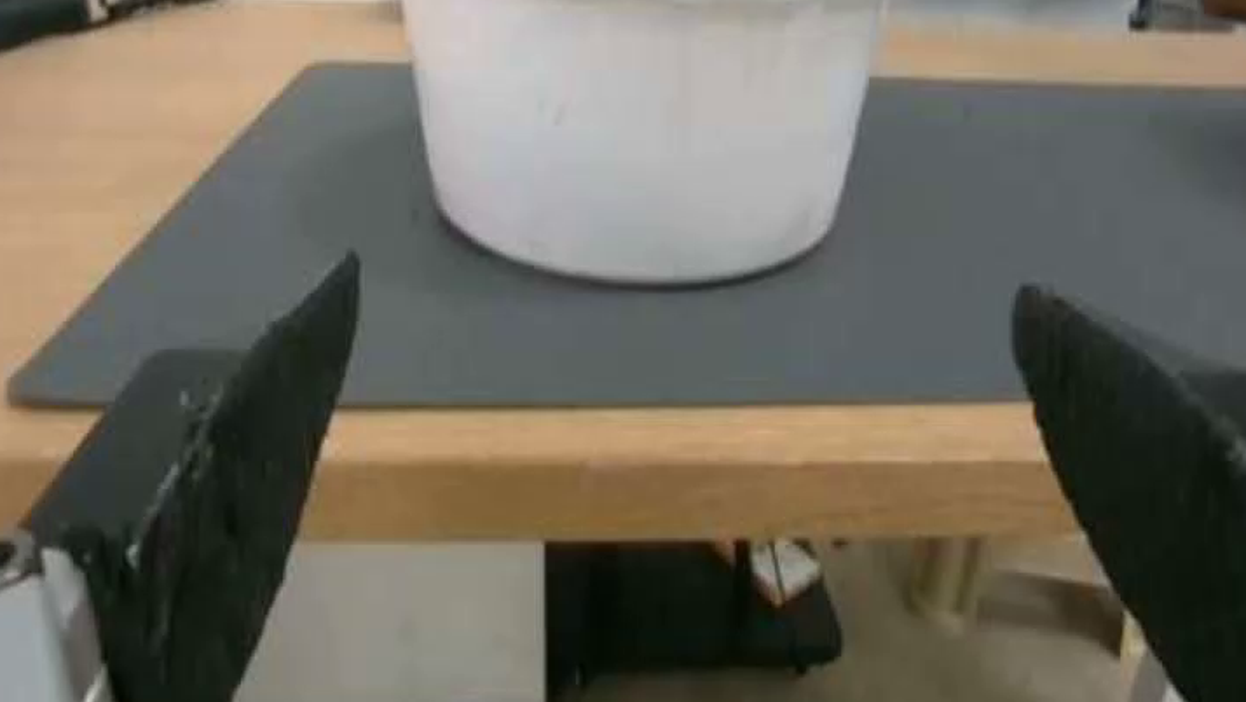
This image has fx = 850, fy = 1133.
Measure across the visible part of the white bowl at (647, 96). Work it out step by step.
Real size ≈ 18.6 cm
Opposite edges: (417, 86), (860, 106)
Apparent size = √((860 - 417)² + (106 - 86)²) = 443 px
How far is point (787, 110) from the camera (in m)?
0.34
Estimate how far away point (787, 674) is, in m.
1.30
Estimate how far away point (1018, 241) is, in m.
0.42
